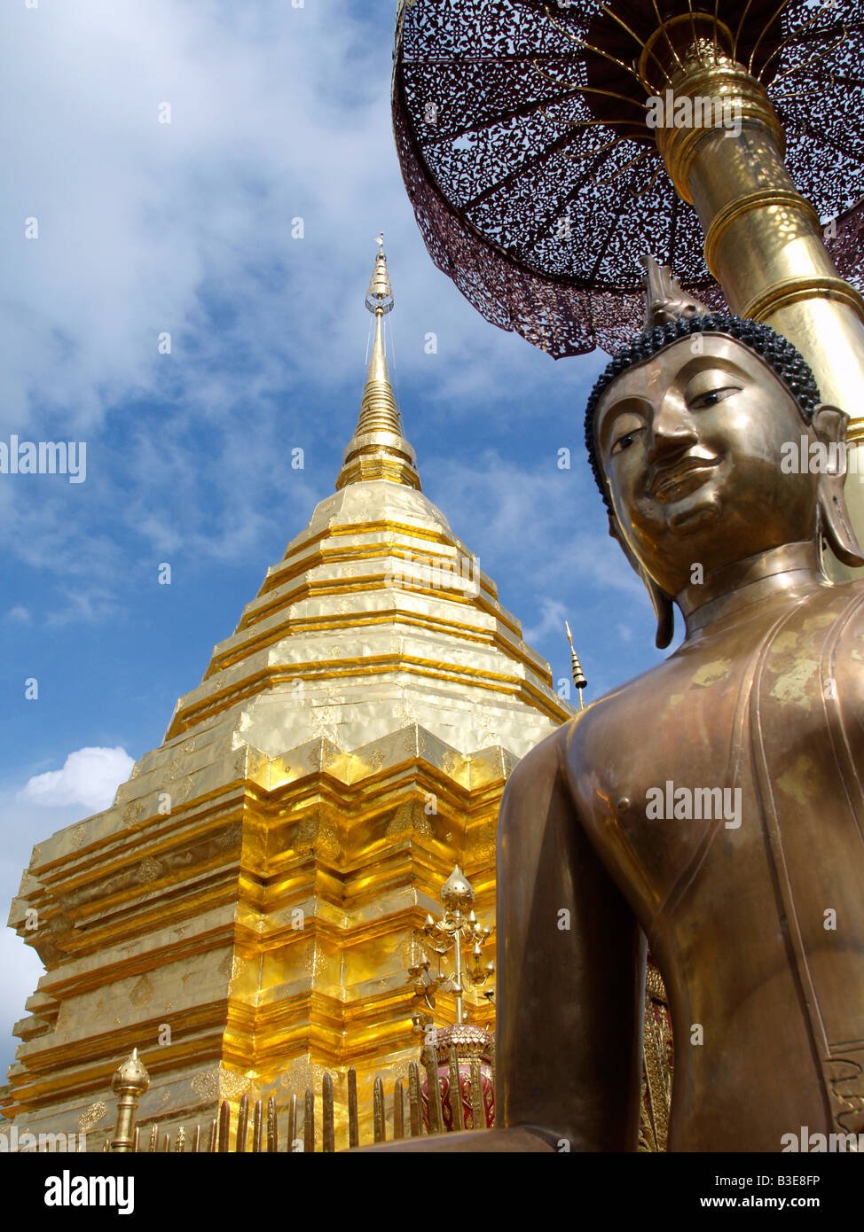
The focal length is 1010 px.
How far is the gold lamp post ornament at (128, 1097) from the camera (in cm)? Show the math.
Opposite edges: (135, 1048), (121, 1152)
True size ≈ 39.1 cm
Apparent size = sqrt((135 - 121)^2 + (1152 - 1048)^2) = 105 px
Depth = focal length * true size / apparent size = 1010 * 39.1 / 105 = 376.1 cm
